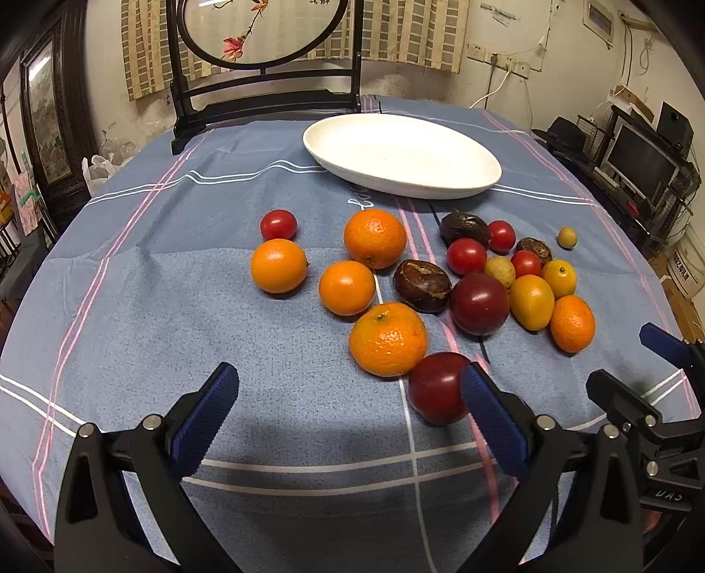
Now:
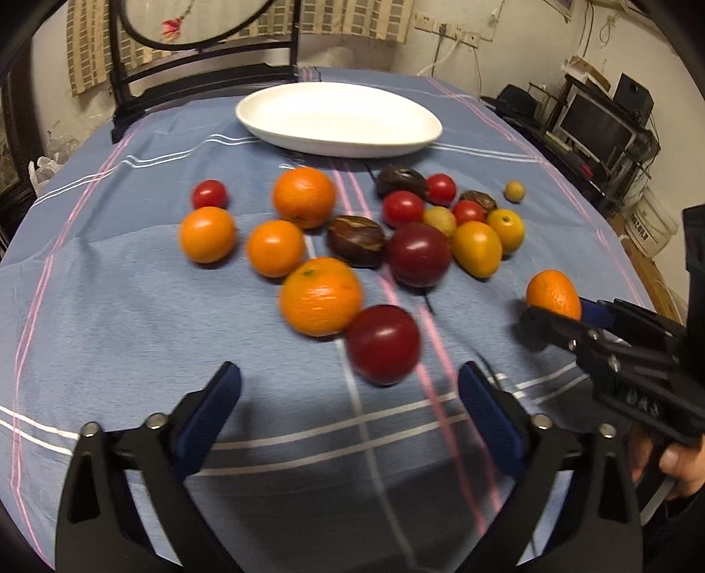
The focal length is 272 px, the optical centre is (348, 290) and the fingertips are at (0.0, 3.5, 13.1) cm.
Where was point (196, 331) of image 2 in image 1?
[261, 358]
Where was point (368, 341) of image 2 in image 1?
[430, 385]
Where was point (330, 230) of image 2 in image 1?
[399, 274]
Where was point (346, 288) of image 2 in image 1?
[415, 335]
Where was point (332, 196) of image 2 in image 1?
[402, 241]
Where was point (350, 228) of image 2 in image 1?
[419, 274]
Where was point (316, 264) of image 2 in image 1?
[387, 309]
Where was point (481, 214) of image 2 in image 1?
[538, 265]
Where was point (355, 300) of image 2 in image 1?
[421, 347]
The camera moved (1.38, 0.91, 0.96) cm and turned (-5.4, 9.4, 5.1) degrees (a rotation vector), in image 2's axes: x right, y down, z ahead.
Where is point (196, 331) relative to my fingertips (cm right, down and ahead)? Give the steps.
Match in image 1: (261, 358)
Lens distortion: too large to triangulate
Depth by eye ≈ 13.8 cm
Right of the camera ≈ -8.8 cm
Down from the camera ≈ 2.4 cm
Offset = (right, down, depth) - fingertips = (-8.8, 2.4, 13.8) - (0.0, 3.5, 13.1) = (-8.8, -1.1, 0.7) cm
Would closing now pinch that exact spot? no
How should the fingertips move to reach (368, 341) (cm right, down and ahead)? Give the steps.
Match in image 1: (430, 385)
Lens distortion: too large to triangulate
Depth by eye ≈ 11.6 cm
Right of the camera = (x - centre x) · depth / focal length = (368 - 348) · 11.6 / 272 = 0.9 cm
Down from the camera = (y - centre y) · depth / focal length = (341 - 290) · 11.6 / 272 = 2.2 cm
Offset = (right, down, depth) - fingertips = (0.9, 2.2, 11.6) - (0.0, 3.5, 13.1) = (0.9, -1.3, -1.5) cm
Would closing now pinch that exact spot? maybe
